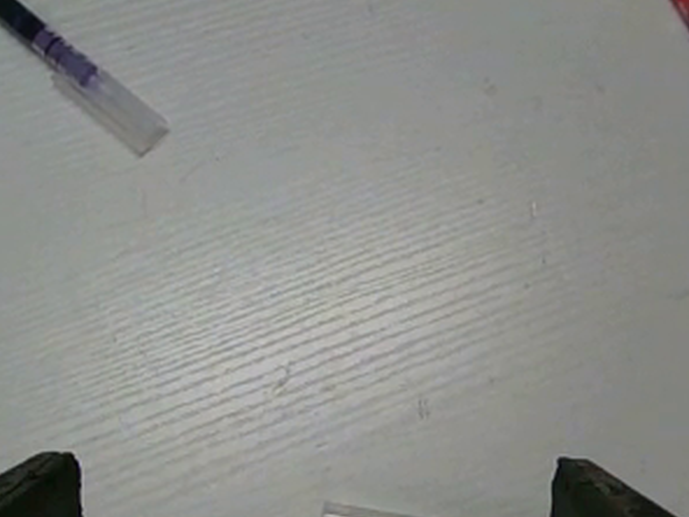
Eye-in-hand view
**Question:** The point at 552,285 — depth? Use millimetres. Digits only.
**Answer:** 325

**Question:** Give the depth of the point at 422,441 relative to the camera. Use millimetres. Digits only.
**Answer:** 306

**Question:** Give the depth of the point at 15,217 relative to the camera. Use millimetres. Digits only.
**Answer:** 323

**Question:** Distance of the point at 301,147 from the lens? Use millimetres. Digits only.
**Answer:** 337

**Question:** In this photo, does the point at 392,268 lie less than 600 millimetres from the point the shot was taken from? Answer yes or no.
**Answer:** Yes.

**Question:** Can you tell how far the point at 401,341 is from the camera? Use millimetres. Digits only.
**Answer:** 316

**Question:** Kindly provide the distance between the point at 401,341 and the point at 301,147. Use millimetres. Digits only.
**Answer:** 79

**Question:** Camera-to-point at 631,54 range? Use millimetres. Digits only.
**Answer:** 355

